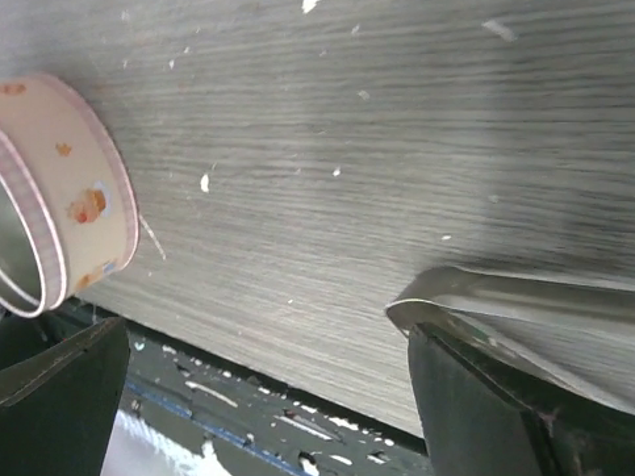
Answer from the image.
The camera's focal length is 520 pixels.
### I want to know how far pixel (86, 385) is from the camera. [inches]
Approximately 4.4in.

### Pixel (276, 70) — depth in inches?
8.0in from the camera.

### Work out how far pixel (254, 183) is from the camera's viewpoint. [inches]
Somewhere near 9.3in.

